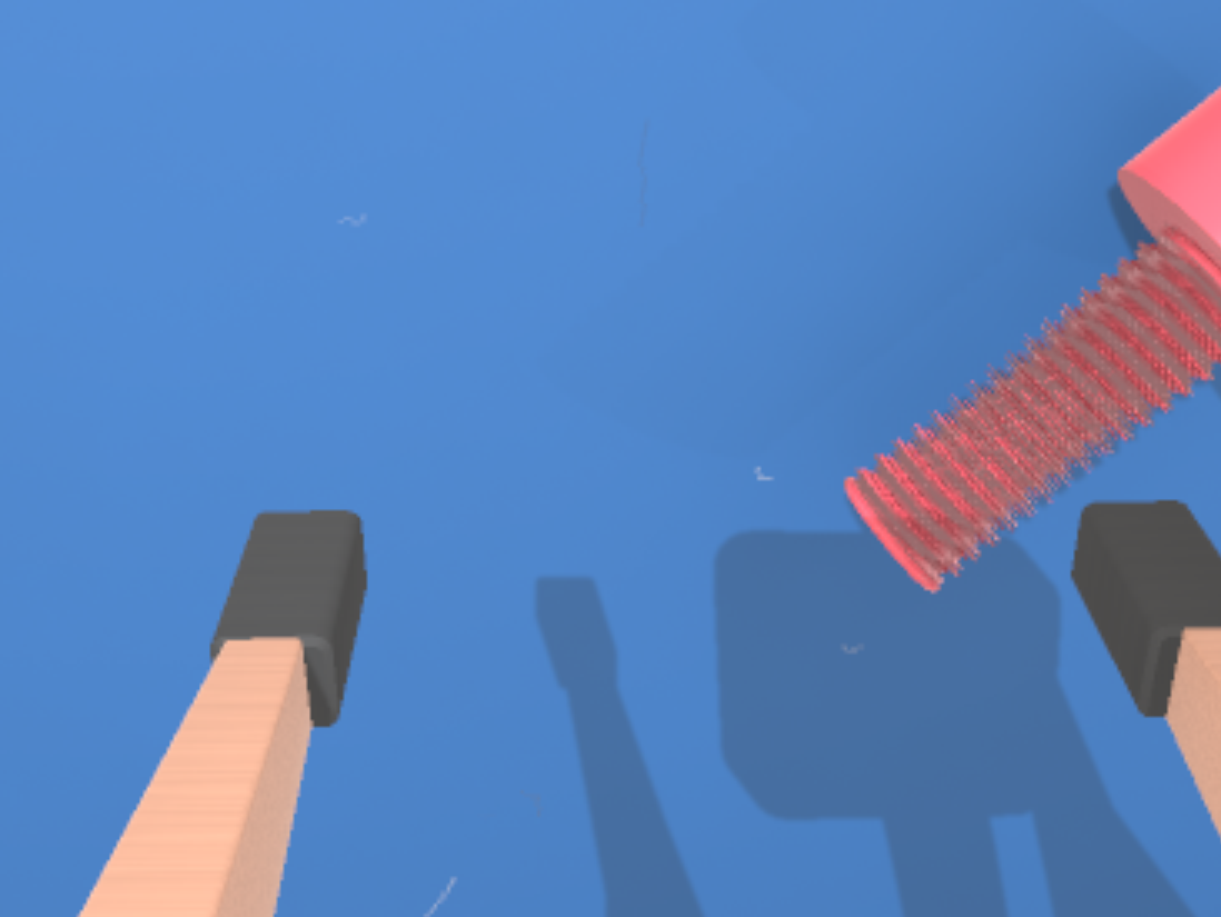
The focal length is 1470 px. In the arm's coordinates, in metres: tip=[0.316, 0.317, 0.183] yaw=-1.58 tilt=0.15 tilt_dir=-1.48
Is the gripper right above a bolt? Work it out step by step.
Bolt: at (1212, 281)
Spot straight below the gripper: (557, 157)
Gap right in the image ≈ 0.080 m
Gap up in the image ≈ -0.013 m
Image right, in the arm's axes = (cos(yaw), sin(yaw)) = (cos(-1.58), sin(-1.58)) = (-0.009, -1.000)
Image up, in the arm's axes = (-sin(yaw), cos(yaw)) = (1.000, -0.009)
Move = gap right × image right + gap up × image up = 0.080 × (-0.009, -1.000) + (-0.013) × (1.000, -0.009) = (-0.014, -0.080) m
New position = tip + move = (0.316, 0.317) + (-0.014, -0.080) = (0.302, 0.237) m
Distance to move = √((-0.014)² + (-0.080)²) = 0.081 m
Lined up (within 0.02 m)? 0.081 ≥ 0.02, so no
